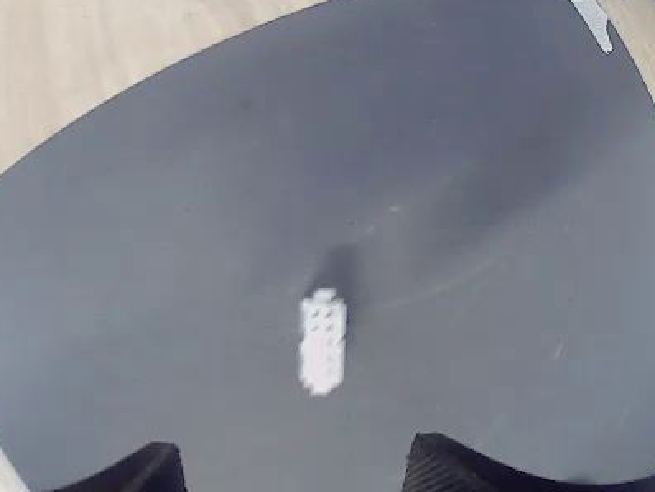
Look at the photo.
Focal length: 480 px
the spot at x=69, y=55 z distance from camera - 15.0 centimeters
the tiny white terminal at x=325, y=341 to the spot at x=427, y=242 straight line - 5.2 centimeters
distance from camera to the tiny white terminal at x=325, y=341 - 13.0 centimeters
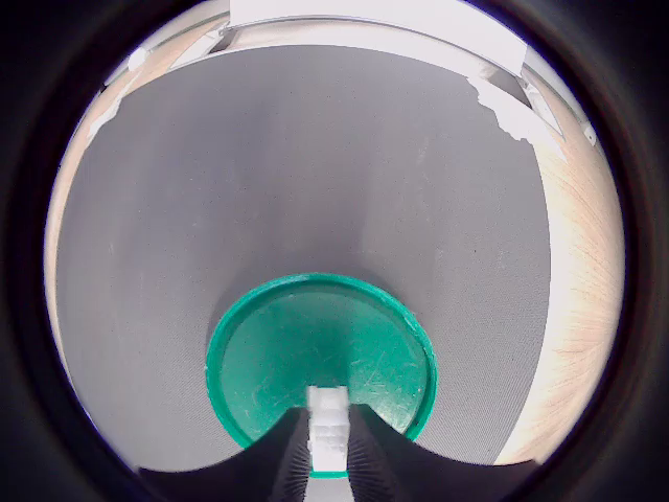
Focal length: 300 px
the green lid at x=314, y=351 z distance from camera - 9.7 centimeters
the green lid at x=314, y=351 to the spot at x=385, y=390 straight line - 2.9 centimeters
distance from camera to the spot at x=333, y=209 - 10.9 centimeters
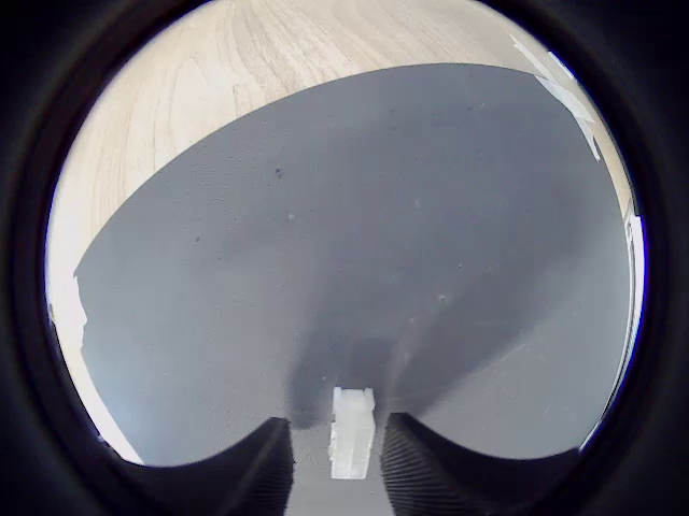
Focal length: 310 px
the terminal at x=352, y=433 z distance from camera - 6.9 centimeters
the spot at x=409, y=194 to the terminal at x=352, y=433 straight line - 7.2 centimeters
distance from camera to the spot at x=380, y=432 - 8.9 centimeters
